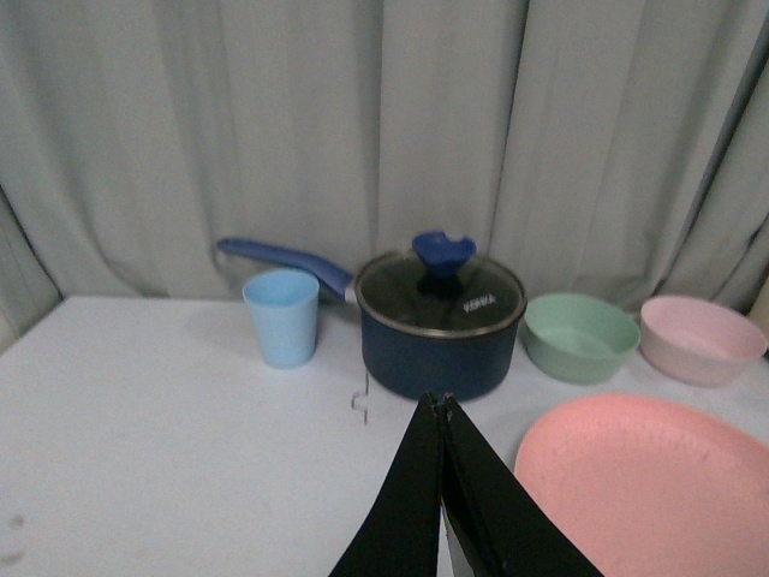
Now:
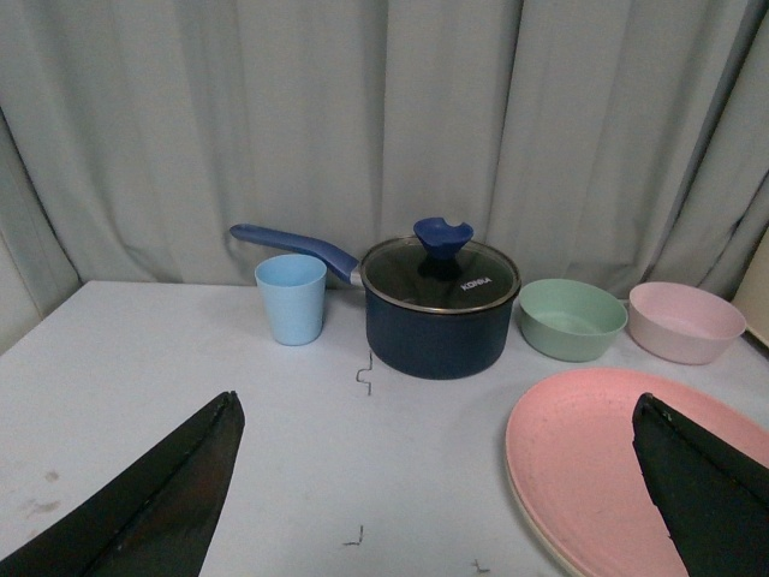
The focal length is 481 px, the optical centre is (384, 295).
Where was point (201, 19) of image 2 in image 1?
[182, 19]
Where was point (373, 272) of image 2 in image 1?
[368, 290]
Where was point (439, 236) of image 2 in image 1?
[439, 252]
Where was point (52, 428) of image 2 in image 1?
[20, 464]
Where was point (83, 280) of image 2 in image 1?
[63, 295]
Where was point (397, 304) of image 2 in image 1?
[394, 327]
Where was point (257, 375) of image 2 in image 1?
[245, 401]
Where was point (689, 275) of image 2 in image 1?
[703, 288]
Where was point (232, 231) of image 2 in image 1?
[219, 245]
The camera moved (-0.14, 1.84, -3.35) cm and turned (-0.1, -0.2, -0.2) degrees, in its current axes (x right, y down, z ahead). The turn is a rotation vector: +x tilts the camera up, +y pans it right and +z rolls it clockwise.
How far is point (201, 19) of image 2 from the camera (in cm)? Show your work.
Match in image 1: (182, 19)
Lens distortion: small
With the camera's turn undone = (182, 19) rotated by (0.1, 0.2, 0.2) degrees = (185, 18)
Disparity in x = 185 − 201 = -16 px
Pixels from centre = 185 − 384 = -199 px
Depth = (focal length × move right − pixels from centre × move ahead) / disparity = (481 × (-0.14) − (-199) × (-3.35)) / (-16) = (-67.34 − 666.65) / (-16) = -733.99 / (-16) = 45.9 cm
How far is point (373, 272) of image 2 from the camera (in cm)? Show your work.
Match in image 1: (368, 290)
Lens distortion: small
With the camera's turn undone = (368, 290) rotated by (0.1, 0.2, 0.2) degrees = (370, 289)
Disparity in y = 289 − 272 = 17 px
Pixels from centre = 289 − 295 = -6 px
Depth = (focal length × move down − pixels from centre × move ahead) / disparity = (481 × 1.84 − (-6) × (-3.35)) / 17 = (885.04 − 20.1) / 17 = 864.94 / 17 = 50.9 cm
